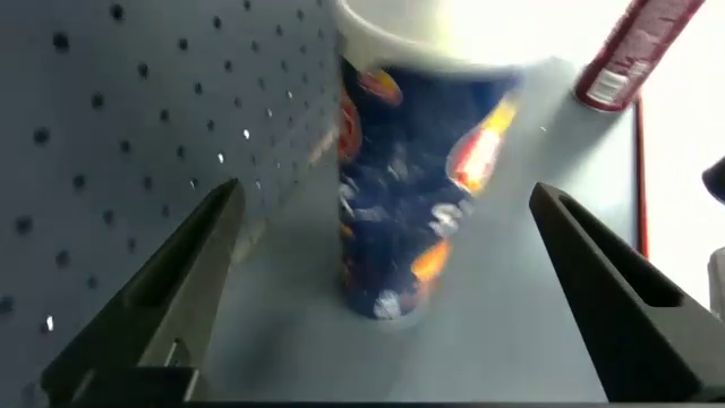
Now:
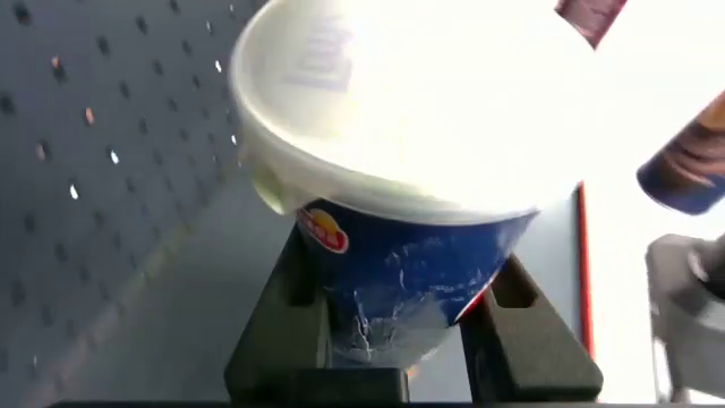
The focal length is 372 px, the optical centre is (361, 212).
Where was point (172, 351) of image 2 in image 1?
[281, 299]
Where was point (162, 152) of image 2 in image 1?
[275, 135]
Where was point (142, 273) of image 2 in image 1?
[252, 236]
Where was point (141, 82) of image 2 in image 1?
[269, 76]
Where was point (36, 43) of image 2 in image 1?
[217, 43]
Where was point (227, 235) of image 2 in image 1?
[320, 209]
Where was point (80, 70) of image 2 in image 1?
[237, 65]
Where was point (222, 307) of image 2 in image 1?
[319, 268]
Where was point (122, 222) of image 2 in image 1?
[244, 191]
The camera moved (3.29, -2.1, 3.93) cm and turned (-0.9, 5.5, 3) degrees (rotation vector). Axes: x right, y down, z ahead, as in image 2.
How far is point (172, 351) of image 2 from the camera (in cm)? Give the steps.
Same point in image 1: (281, 299)
Lens distortion: small
Without the rotation = (281, 299) rotated by (0.9, -5.5, -3) degrees = (248, 300)
Shift in x = 248 - 172 = 76 px
Pixels from centre = 248 - 361 = -113 px
Depth = (focal length * move right - pixels from centre * move ahead) / shift = (372 * 3.29 - (-113) * 3.93) / 76 = (1223.88 - (-444.09)) / 76 = 1667.97 / 76 = 21.9 cm
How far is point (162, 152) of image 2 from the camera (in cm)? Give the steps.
Same point in image 1: (275, 135)
Lens distortion: small
Without the rotation = (275, 135) rotated by (0.9, -5.5, -3) degrees = (232, 132)
Shift in x = 232 - 162 = 70 px
Pixels from centre = 232 - 361 = -129 px
Depth = (focal length * move right - pixels from centre * move ahead) / shift = (372 * 3.29 - (-129) * 3.93) / 70 = (1223.88 - (-506.97)) / 70 = 1730.85 / 70 = 24.7 cm
